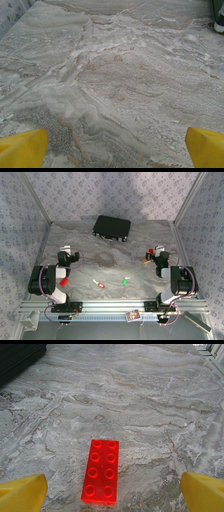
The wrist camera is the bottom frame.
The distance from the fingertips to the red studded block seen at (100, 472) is 4.0 cm.
